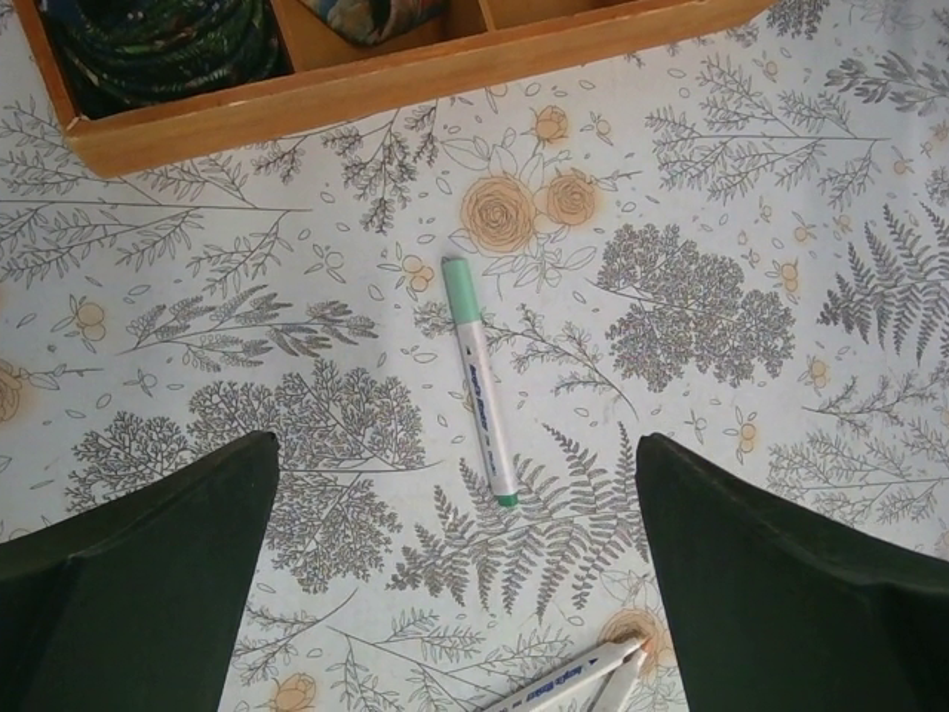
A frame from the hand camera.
Is the gripper more to the left than the wooden compartment tray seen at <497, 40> is? Answer in JSON.
Answer: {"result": true}
Teleop check — nudging the hand 31 centimetres forward, would it still be short of the mint green cap seen at <461, 297>? Answer in JSON.
Answer: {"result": false}
Is the robot's tool lined up with the mint green cap seen at <461, 297>, allowing 4 centimetres of error? Answer in JSON.
Answer: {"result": false}
The wooden compartment tray: how far in front of the fingers, along the direction the hand points (cm)? A rough figure will do. Answer in JSON.
Answer: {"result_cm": 20}
